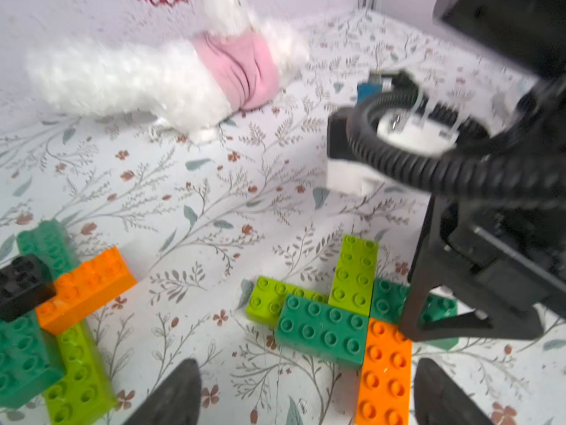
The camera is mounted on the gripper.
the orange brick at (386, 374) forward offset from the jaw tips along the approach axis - 7.0 cm.
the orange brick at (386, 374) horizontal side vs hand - Right.
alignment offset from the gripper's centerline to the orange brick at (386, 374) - Right by 5.1 cm; down by 10.1 cm.
